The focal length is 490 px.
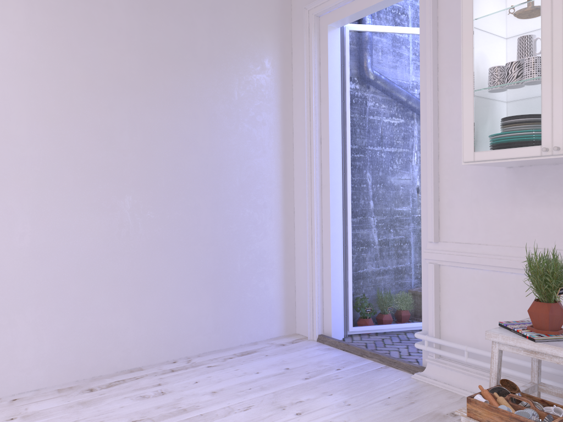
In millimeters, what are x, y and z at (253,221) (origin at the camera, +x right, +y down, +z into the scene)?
(-212, 77, 3714)

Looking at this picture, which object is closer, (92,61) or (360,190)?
(92,61)

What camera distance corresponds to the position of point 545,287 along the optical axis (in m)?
1.85

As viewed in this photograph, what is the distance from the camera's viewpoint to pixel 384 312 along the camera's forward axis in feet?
12.7

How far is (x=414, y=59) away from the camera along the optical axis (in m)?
3.89

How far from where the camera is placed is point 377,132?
12.6ft

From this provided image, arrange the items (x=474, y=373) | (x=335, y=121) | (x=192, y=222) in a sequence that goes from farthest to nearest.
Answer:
(x=335, y=121) > (x=192, y=222) > (x=474, y=373)

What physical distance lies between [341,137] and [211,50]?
1.16 metres

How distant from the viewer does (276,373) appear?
120 inches

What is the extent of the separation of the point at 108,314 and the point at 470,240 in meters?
2.22

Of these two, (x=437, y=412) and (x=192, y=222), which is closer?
(x=437, y=412)

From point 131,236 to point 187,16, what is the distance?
1560mm

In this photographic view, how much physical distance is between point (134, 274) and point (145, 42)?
5.00 ft

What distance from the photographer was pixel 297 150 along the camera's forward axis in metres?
3.89

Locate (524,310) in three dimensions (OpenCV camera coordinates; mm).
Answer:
(1221, 499, 2453)

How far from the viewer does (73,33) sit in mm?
2936

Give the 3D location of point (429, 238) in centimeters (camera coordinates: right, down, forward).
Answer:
(87, 16, 288)

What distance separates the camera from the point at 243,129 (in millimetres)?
3655

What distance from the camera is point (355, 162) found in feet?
12.5

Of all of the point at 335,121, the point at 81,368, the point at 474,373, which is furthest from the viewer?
the point at 335,121

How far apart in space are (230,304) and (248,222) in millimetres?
625

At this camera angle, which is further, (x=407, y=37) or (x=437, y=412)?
(x=407, y=37)

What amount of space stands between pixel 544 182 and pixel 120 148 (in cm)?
243
